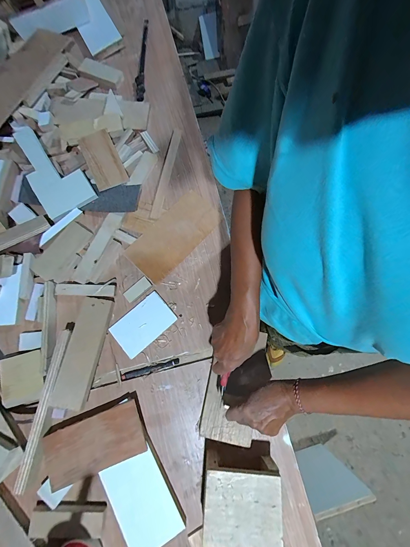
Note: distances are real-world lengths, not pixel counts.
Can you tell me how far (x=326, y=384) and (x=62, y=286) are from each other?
516mm

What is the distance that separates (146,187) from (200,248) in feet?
0.669

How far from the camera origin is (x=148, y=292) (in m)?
0.511

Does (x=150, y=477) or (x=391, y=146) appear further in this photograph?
(x=150, y=477)

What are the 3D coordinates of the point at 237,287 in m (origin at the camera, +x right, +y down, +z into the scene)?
(0.047, 0.021, 0.345)

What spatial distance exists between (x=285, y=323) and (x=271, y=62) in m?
0.332

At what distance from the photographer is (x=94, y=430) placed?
0.430m

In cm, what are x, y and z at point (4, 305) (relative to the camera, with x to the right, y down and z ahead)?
(-42.3, 6.8, 49.7)

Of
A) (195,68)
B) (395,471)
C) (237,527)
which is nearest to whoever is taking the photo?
(237,527)

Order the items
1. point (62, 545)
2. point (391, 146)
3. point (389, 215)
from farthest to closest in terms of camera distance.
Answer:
point (62, 545) > point (389, 215) > point (391, 146)

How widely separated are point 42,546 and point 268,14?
76.9 cm

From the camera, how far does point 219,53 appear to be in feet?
4.905

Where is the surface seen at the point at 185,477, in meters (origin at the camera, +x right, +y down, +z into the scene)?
(-0.036, 0.375, 0.433)

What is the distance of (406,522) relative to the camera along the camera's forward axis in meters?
1.046

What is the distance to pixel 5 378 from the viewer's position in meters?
0.450

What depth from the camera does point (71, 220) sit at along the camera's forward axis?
1.770 feet

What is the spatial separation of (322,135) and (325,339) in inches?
10.01

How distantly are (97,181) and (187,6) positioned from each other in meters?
1.497

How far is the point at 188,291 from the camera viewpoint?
20.19 inches

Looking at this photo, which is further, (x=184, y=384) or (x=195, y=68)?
(x=195, y=68)

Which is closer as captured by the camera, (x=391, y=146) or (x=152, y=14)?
(x=391, y=146)

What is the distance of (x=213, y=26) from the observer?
1.414 m

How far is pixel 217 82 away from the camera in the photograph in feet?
5.063
